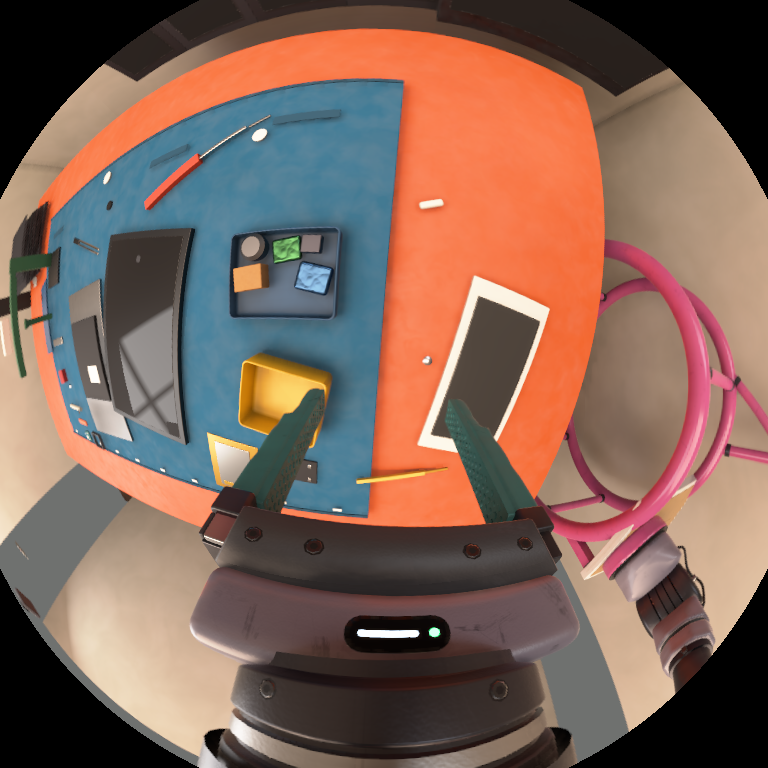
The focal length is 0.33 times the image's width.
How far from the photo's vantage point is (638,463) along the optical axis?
1.934 ft

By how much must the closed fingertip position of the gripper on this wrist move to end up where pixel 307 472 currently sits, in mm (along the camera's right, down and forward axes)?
(-156, 165, 314)

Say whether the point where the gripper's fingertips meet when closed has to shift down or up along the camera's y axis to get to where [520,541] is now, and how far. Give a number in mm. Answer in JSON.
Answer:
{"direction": "down", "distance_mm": 26}

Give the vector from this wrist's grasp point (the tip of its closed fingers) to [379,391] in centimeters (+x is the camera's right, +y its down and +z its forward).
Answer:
(-0.9, -0.1, 27.8)

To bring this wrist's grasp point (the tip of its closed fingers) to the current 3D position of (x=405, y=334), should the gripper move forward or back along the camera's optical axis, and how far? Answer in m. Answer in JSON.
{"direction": "forward", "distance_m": 0.243}

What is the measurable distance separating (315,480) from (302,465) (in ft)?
0.14

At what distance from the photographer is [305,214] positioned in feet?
1.06

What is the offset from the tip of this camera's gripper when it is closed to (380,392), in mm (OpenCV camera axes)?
(-8, 1, 279)

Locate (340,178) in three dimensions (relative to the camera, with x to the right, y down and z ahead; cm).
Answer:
(-6.7, -31.6, 30.2)

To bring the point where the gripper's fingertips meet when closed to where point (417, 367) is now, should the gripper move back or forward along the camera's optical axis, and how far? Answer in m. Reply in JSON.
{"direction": "forward", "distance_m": 0.263}

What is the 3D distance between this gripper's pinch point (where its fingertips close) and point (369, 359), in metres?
0.25

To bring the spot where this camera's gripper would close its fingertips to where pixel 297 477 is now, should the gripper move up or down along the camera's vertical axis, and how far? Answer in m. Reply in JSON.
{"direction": "down", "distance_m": 0.180}

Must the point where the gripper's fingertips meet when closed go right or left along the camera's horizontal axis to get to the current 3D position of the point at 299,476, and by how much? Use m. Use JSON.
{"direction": "left", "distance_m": 0.176}

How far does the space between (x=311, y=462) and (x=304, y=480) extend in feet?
0.18

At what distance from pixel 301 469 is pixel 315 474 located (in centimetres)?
3.0

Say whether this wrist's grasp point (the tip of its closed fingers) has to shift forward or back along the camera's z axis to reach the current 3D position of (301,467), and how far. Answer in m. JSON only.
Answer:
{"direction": "forward", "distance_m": 0.310}

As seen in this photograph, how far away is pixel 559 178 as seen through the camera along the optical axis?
0.29 meters

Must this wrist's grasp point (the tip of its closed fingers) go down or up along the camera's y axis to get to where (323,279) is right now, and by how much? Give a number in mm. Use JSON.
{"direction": "up", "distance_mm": 167}

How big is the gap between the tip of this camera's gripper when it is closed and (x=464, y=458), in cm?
6.4

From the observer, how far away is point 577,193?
30.0 centimetres
